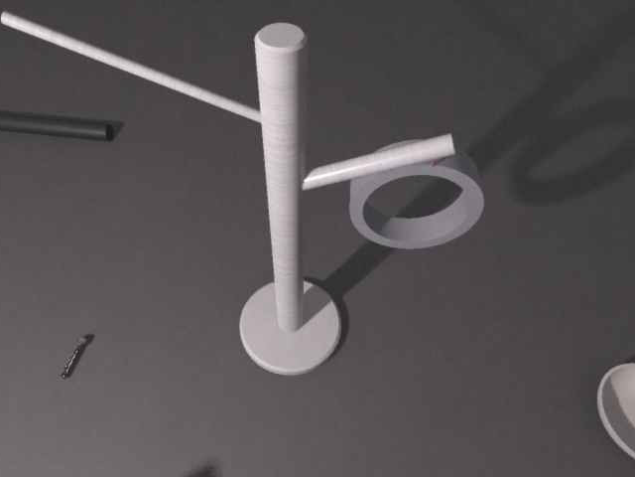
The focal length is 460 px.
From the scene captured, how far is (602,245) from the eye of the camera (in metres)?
0.590

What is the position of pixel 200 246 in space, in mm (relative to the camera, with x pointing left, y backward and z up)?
(147, -568, -11)

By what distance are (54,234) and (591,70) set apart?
899 mm

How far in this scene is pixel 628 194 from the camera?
0.645 meters

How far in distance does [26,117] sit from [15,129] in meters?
0.025

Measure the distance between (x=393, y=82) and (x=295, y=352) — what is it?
510mm

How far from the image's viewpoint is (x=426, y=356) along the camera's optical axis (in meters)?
0.495

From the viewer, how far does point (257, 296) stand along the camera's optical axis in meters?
0.514

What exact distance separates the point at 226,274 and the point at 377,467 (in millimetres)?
264

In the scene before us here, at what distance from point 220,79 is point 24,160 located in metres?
0.327

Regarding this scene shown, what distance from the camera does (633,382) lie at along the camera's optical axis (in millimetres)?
475

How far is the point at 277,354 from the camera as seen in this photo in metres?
0.475

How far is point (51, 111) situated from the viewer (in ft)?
2.333

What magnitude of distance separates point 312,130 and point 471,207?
417mm

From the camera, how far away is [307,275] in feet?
1.801

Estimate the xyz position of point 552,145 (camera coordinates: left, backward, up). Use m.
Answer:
(-0.351, -0.699, 0.139)

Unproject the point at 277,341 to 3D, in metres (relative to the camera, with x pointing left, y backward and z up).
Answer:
(0.043, -0.484, -0.109)

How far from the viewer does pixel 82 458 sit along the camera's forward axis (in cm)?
42.2
